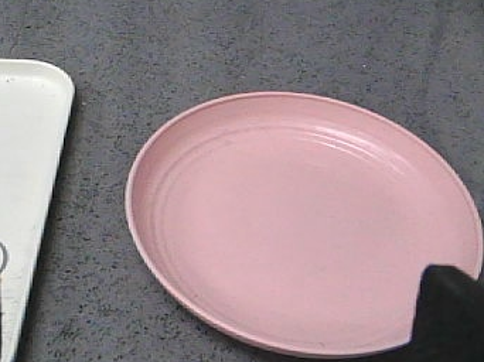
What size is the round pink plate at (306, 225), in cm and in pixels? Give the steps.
Physical span ≈ 19.2 cm
Edge pixels: (128, 181), (479, 269)
Apparent span = √((479 - 128)² + (269 - 181)²) = 362 px
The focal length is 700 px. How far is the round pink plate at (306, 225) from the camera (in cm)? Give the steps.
Depth = focal length · physical span / apparent span = 700 · 19.2 / 362 = 37.1 cm
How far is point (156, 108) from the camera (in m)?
0.490
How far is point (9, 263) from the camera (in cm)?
37.3
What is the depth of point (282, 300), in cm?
36.6
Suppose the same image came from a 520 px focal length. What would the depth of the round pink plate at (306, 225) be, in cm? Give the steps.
Depth = focal length · physical span / apparent span = 520 · 19.2 / 362 = 27.6 cm
